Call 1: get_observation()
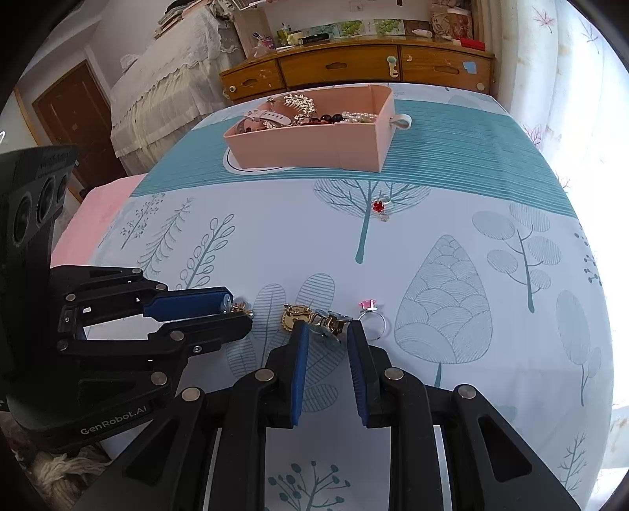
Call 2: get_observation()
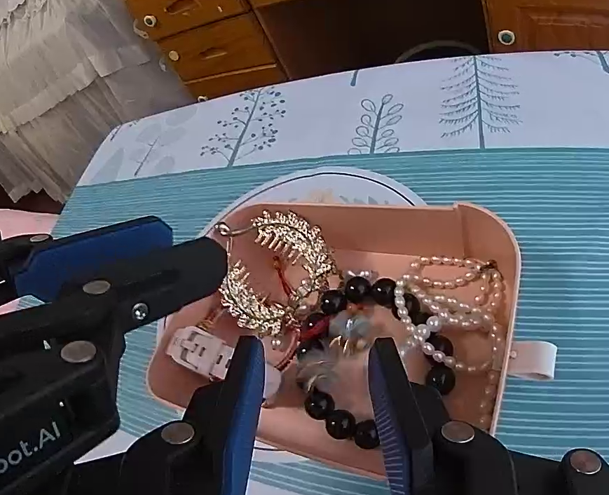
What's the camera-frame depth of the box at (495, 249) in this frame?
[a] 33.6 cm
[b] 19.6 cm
[b]
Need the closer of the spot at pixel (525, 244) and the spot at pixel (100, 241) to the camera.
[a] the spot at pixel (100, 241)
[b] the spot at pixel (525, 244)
[a]
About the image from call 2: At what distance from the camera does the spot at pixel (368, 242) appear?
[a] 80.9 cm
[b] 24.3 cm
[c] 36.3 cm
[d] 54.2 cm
[b]
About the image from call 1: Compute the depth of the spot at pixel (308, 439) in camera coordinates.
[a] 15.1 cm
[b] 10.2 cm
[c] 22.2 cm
[b]
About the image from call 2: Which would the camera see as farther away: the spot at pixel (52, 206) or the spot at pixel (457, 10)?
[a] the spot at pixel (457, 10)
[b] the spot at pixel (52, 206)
[b]
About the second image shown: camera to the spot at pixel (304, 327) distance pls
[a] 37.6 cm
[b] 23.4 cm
[b]
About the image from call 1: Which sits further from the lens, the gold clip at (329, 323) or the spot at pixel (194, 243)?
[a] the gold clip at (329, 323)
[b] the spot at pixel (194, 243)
[b]
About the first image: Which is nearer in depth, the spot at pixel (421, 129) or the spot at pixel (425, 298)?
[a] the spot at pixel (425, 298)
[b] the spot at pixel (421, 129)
[a]
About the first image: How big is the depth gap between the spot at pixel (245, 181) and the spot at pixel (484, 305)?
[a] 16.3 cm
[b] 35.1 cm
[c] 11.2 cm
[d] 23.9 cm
[c]
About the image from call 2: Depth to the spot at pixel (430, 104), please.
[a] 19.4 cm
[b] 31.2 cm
[b]
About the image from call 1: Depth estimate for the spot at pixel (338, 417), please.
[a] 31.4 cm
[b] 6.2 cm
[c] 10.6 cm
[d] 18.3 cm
[c]
